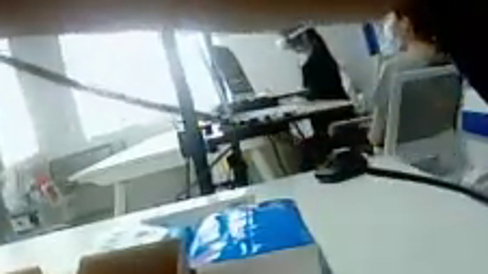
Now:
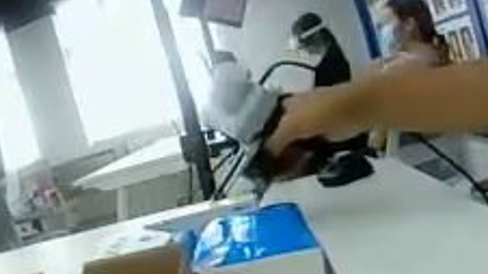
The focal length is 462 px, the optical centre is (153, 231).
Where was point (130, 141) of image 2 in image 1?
[128, 136]
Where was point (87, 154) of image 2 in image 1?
[85, 148]
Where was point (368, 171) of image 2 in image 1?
[364, 168]
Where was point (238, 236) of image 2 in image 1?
[235, 231]
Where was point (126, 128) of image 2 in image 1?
[124, 123]
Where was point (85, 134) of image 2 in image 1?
[83, 129]
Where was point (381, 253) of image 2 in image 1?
[378, 250]
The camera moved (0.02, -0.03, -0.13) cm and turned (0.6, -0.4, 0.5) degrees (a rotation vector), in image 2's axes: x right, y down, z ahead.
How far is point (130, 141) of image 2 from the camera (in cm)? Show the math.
Match in image 1: (128, 136)
Lens distortion: small
Corrected for the turn = (128, 136) rotated by (-0.6, 0.4, -0.5) degrees = (130, 141)
Parallax in x = 130 - 130 = 0 px, too small to triangulate
Depth ≈ 455.9 cm
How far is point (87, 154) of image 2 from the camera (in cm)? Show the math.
Match in image 1: (85, 148)
Lens distortion: small
Corrected for the turn = (85, 148) rotated by (-0.6, 0.4, -0.5) degrees = (88, 154)
Parallax in x = 88 - 87 = 1 px, too small to triangulate
Depth ≈ 468.3 cm
